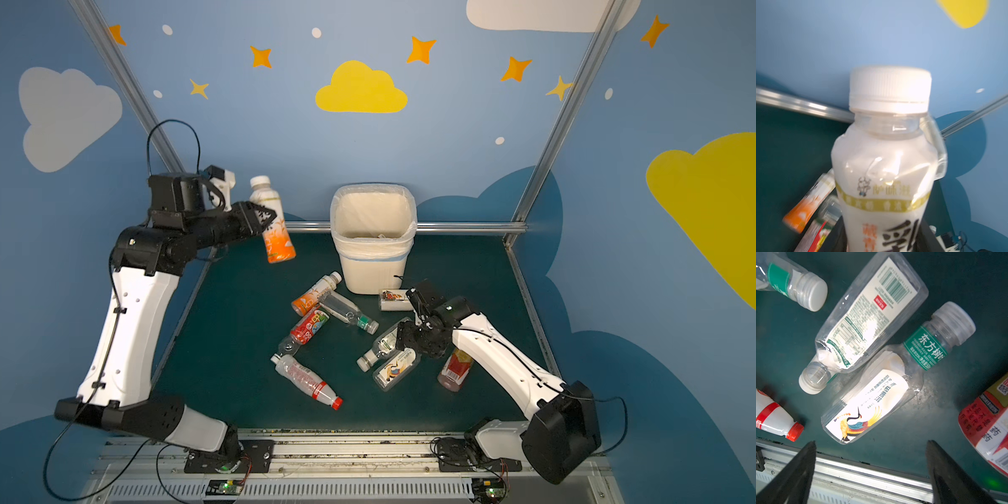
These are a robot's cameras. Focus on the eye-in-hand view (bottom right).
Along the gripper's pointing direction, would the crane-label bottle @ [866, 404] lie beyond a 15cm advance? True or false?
false
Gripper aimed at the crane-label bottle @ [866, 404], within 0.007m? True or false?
false
